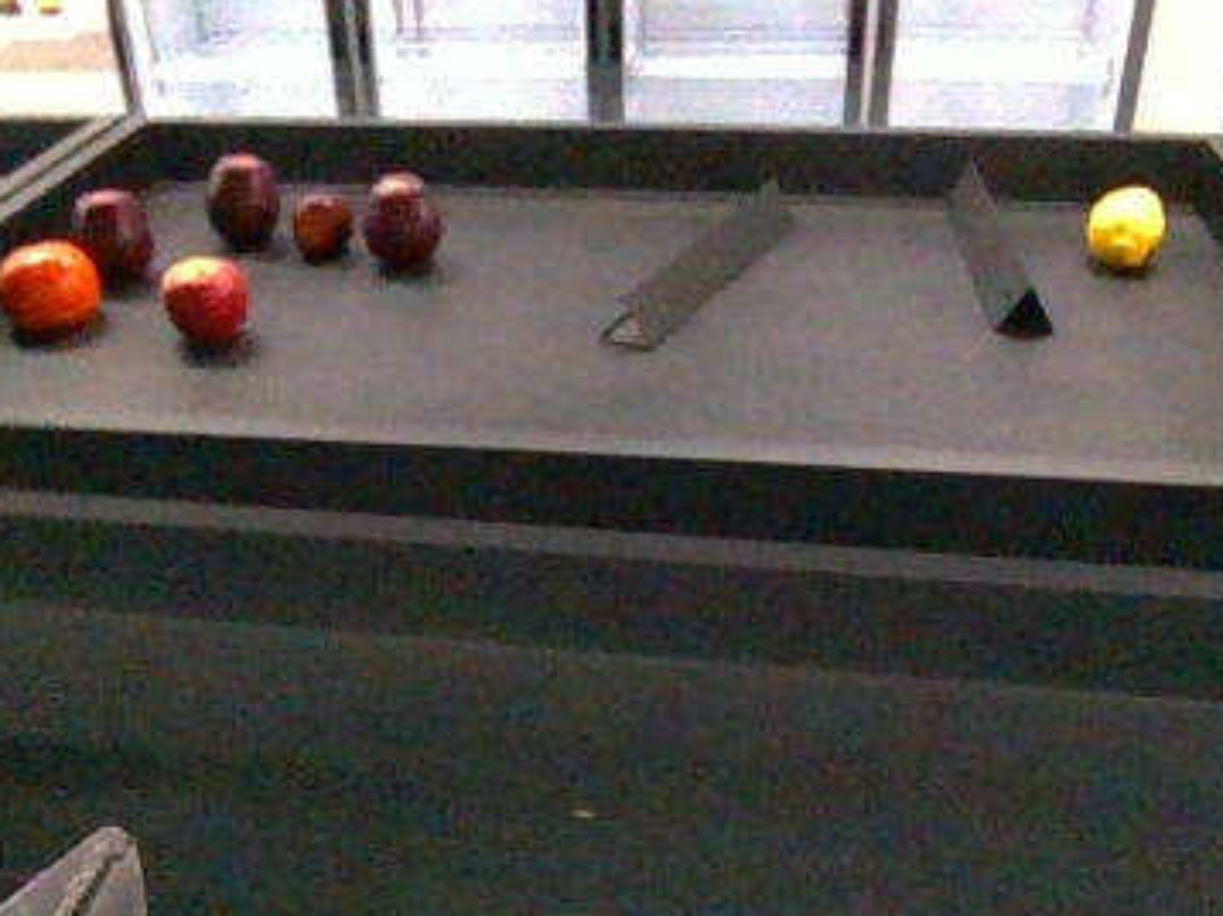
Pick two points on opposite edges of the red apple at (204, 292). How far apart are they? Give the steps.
Physical span ≈ 7.7 cm
Opposite edges: (204, 258), (204, 346)
Span in pixels = 346 - 258 = 88 px
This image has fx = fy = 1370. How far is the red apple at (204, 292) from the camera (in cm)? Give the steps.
Distance from the camera = focal length · physical span / span in pixels = 1370 · 7.7 / 88 = 119.9 cm
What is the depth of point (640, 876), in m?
0.673
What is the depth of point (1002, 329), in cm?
118.7
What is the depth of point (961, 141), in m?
1.460
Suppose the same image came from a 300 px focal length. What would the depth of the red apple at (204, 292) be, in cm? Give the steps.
Distance from the camera = focal length · physical span / span in pixels = 300 · 7.7 / 88 = 26.2 cm
